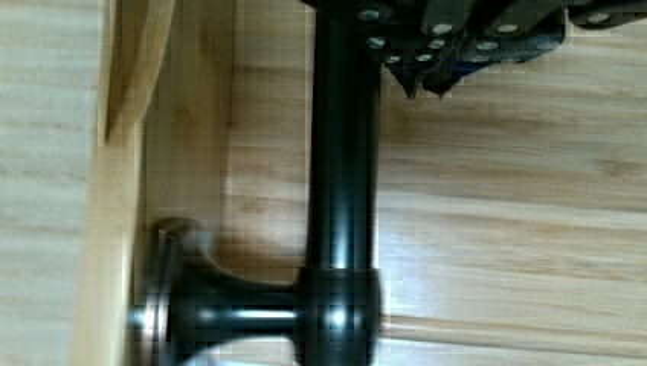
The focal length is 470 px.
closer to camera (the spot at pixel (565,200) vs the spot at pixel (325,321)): the spot at pixel (325,321)
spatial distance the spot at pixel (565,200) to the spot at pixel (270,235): 13cm
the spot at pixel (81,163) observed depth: 21cm
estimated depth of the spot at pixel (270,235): 21cm
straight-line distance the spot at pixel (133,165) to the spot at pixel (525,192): 16cm
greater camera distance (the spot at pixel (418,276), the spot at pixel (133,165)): the spot at pixel (418,276)
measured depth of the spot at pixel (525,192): 21cm
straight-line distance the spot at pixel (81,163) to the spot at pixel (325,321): 14cm
